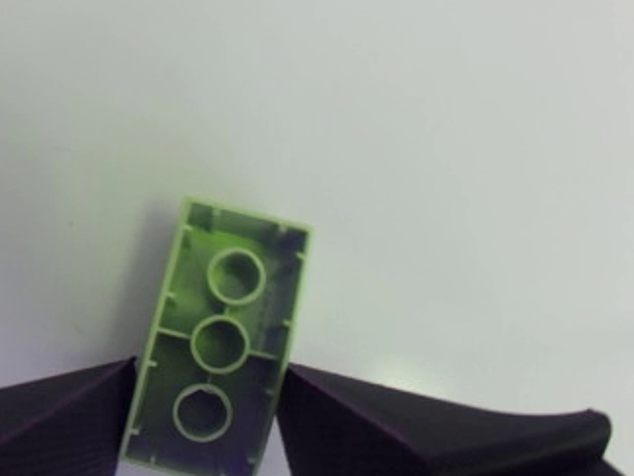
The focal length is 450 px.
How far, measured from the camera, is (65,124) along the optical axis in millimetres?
118

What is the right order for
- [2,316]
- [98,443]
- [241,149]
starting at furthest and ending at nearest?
1. [241,149]
2. [2,316]
3. [98,443]

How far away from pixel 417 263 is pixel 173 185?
0.08 meters

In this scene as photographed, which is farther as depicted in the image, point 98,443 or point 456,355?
point 456,355

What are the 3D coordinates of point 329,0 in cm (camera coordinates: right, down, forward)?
(0.9, -9.2, 15.8)

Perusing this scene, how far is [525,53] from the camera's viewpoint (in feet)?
0.60

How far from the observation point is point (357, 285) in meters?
0.13

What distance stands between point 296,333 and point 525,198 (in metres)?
0.10

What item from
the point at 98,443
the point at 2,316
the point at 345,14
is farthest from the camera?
the point at 345,14

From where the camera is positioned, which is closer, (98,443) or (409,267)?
(98,443)

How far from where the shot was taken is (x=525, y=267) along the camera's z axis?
0.488 ft

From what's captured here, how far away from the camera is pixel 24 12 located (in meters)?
0.12

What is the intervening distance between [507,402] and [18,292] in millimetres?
156

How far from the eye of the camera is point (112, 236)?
114mm

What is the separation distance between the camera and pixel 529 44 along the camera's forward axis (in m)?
0.19

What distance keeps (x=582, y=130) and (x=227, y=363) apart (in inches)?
7.35

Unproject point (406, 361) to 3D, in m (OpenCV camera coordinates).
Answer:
(0.027, 0.036, 0.127)

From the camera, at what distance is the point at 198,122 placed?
129 mm

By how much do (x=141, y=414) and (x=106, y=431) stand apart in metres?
0.01

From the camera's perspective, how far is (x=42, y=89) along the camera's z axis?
0.390 ft

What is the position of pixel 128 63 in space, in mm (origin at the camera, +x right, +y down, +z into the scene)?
(-59, -58, 129)

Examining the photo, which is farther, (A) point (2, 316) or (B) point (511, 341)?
(B) point (511, 341)

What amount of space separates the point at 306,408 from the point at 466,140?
11.4 centimetres
